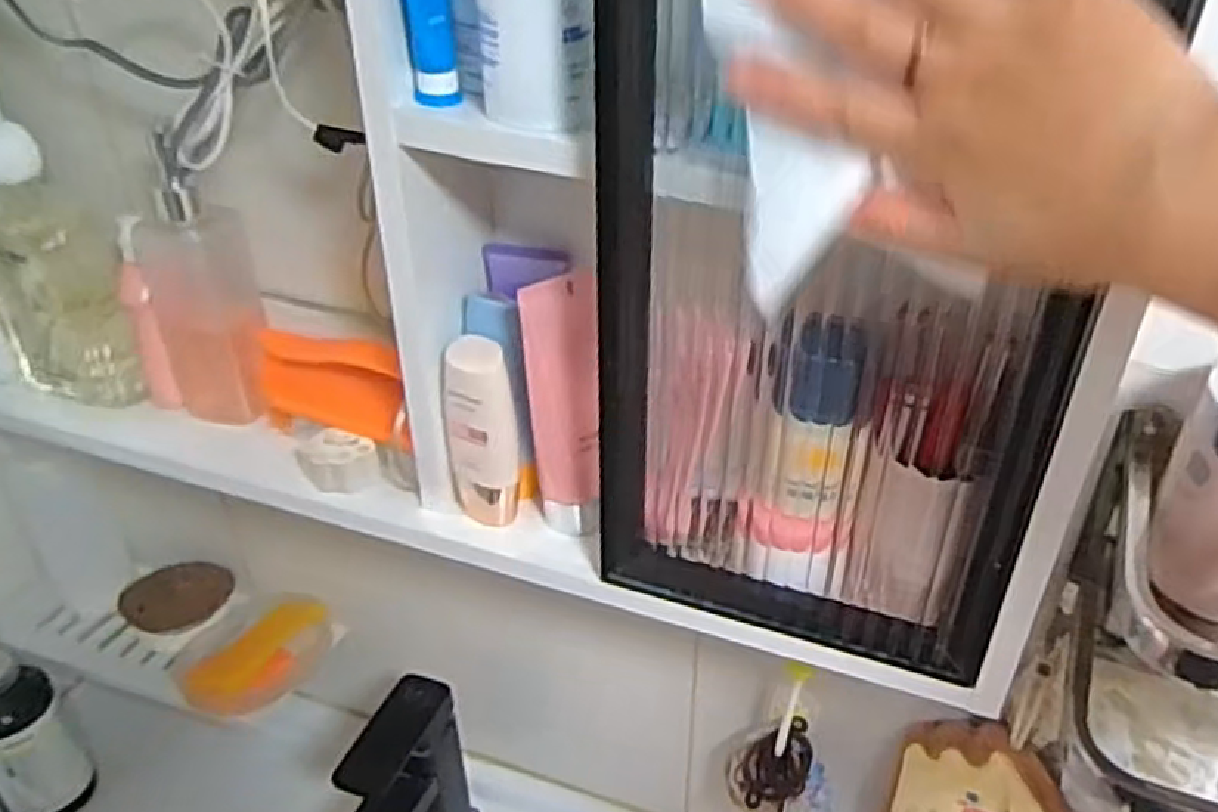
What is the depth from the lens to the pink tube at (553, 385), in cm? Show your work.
Edge pixels: (556, 276), (573, 535)
Physical size parallel to the image plane ≈ 13.7 cm
Size in pixels = √((573 - 556)² + (535 - 276)²) = 260 px
Focal length ≈ 1020 px
Depth = focal length · physical size / size in pixels = 1020 · 13.7 / 260 = 53.7 cm
